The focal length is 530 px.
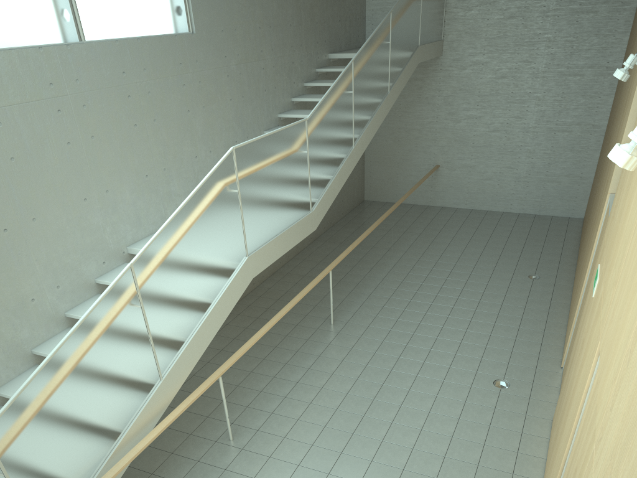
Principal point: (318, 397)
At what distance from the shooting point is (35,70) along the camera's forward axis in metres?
4.50

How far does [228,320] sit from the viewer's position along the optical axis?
7753mm

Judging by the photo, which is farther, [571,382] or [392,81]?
[392,81]

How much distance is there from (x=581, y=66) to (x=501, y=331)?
5830 mm

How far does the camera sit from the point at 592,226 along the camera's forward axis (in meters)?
6.58

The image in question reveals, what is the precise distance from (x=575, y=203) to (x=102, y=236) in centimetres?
921

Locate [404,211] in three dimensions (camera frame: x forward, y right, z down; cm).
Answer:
(1153, 187, -405)

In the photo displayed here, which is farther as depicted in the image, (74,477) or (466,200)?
(466,200)

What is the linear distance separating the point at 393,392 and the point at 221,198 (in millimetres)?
2817

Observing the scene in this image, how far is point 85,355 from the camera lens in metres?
3.67

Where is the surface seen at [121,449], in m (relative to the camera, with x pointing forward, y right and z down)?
(4.18, -1.56, 0.41)

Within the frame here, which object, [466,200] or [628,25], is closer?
[628,25]

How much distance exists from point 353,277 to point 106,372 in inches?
223

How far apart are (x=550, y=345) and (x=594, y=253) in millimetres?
1548

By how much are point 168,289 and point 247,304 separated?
3889 mm

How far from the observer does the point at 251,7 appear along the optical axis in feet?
22.9

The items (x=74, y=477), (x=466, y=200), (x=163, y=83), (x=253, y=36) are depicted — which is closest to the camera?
(x=74, y=477)

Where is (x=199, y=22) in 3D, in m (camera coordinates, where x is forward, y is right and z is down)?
(6.17, -1.38, -4.38)

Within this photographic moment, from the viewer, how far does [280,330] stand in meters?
7.44

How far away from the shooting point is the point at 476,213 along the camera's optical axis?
1118 cm

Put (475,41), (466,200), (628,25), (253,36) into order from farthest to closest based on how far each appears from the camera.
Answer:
(466,200) → (475,41) → (628,25) → (253,36)

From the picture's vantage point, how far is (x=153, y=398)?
441cm

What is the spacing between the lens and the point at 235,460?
17.4 ft
